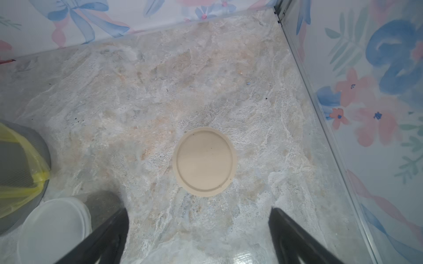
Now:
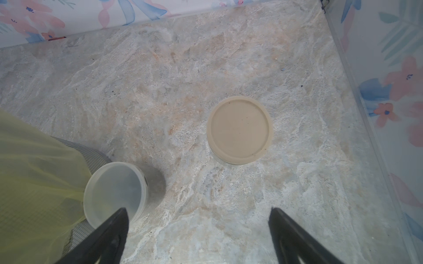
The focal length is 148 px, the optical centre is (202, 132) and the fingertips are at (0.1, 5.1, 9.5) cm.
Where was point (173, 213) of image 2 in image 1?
[153, 242]
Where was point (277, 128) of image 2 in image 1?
[247, 141]
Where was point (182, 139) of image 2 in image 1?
[156, 163]
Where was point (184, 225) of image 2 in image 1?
[165, 253]
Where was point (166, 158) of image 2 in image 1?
[141, 184]
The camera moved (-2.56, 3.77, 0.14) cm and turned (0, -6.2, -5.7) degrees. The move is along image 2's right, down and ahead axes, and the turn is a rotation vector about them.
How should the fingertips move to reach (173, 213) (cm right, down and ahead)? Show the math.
In image 1: (153, 242)
Lens distortion: small, but non-square pixels can throw off triangulation
Estimated depth ≈ 28.4 cm
Right of the camera ≈ -5.5 cm
Down from the camera ≈ 14.6 cm
Offset = (right, down, depth) - fingertips = (-5.5, 14.6, 28.4) - (0.1, 5.1, 9.5) = (-5.6, 9.5, 18.9) cm
Between the fingers? no
